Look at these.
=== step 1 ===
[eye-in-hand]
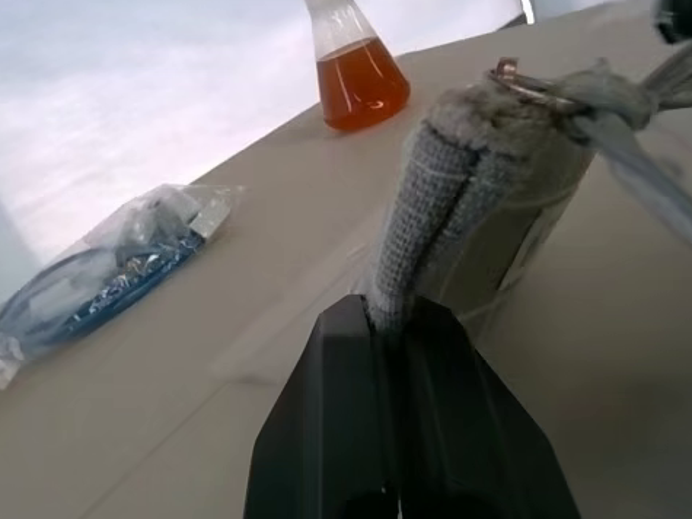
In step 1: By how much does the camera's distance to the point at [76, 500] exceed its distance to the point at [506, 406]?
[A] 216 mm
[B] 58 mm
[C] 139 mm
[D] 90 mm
A
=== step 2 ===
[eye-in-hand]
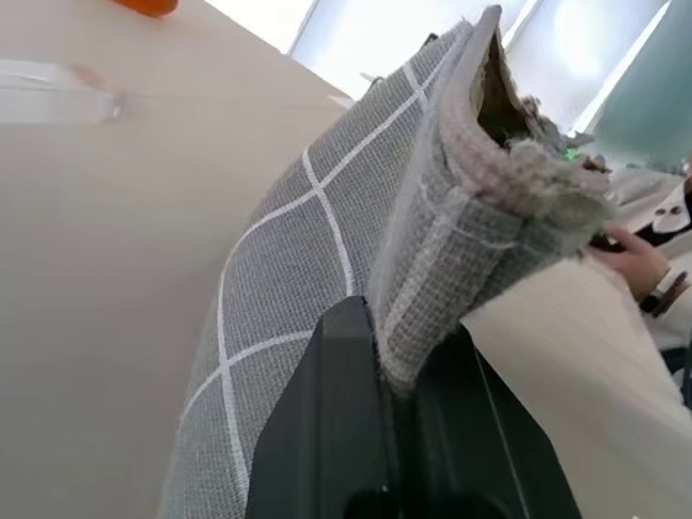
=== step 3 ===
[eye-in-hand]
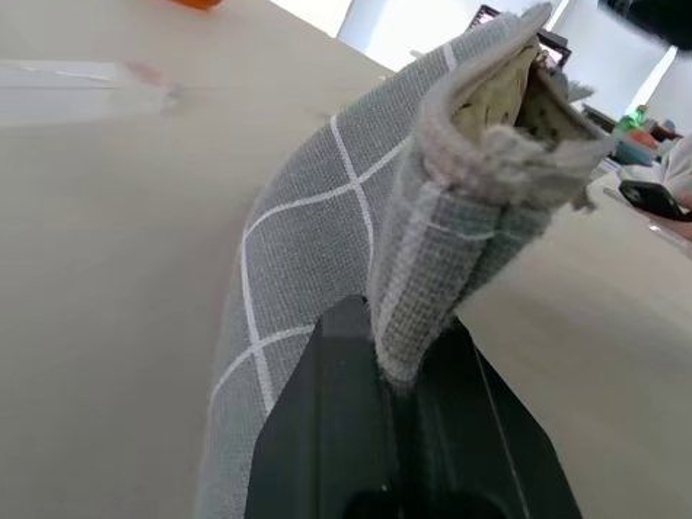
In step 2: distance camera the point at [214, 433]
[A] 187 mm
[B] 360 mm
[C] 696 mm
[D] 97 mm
D
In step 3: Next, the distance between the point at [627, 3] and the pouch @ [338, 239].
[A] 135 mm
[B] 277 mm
A
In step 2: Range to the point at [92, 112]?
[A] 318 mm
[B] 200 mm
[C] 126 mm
A
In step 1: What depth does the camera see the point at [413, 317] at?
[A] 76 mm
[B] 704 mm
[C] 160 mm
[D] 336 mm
A
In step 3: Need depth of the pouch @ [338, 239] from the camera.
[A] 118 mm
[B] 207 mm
A
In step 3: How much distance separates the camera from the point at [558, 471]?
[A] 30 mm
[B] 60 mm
B
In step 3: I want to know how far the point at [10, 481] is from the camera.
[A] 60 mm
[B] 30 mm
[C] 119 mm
C
